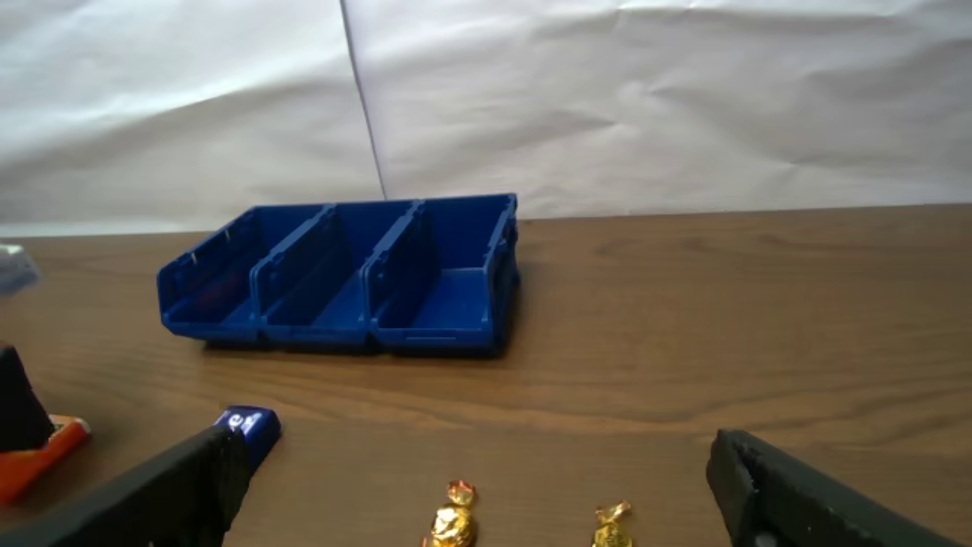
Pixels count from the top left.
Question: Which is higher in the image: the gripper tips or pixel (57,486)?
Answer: the gripper tips

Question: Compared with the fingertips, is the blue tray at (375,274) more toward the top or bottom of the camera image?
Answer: top

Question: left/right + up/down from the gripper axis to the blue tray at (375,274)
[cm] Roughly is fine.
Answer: left 9 centimeters; down 11 centimeters

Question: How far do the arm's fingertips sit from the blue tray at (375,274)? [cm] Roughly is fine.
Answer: 31 centimeters

